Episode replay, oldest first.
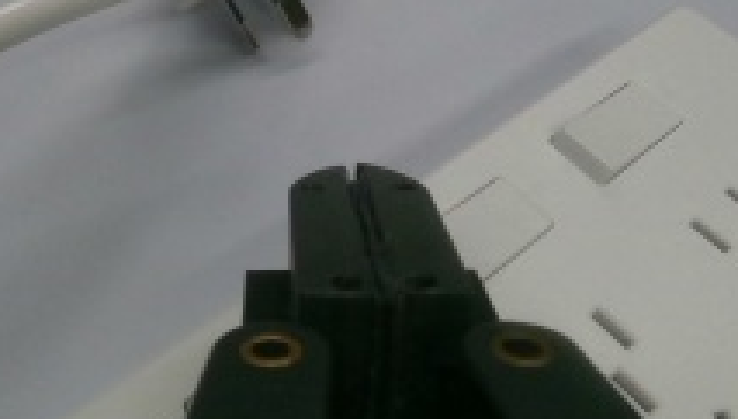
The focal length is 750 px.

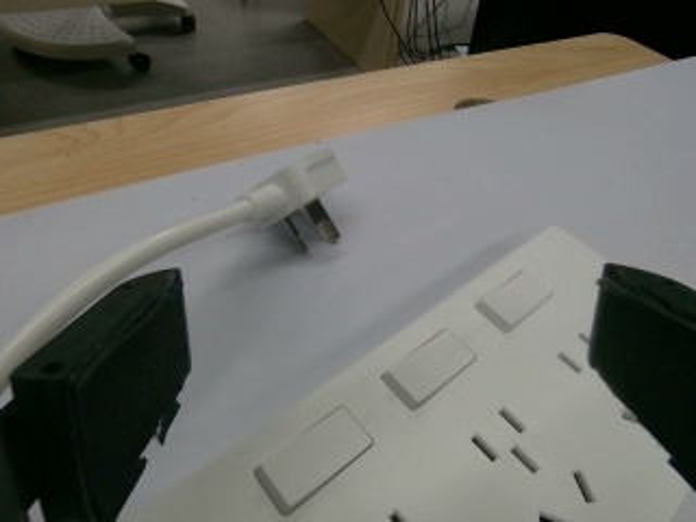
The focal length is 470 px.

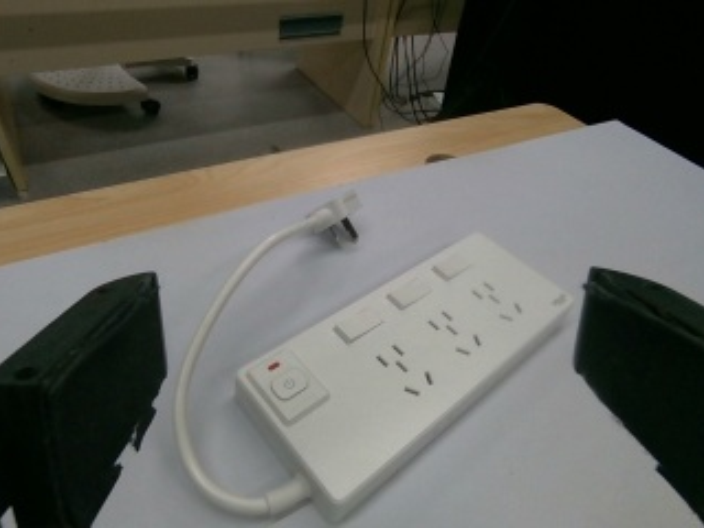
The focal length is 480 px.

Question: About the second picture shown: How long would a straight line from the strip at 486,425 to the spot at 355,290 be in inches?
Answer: about 3.1 inches

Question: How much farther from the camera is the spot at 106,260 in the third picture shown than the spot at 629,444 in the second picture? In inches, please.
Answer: 7.5 inches

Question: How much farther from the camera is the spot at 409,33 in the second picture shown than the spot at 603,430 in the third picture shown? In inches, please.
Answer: 54.1 inches

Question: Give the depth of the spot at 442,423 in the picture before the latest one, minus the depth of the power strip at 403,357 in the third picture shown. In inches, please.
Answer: -5.5 inches

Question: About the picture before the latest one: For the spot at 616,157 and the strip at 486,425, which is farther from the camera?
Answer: the spot at 616,157

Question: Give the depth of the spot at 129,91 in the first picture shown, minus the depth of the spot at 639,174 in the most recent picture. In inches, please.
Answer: -13.5 inches

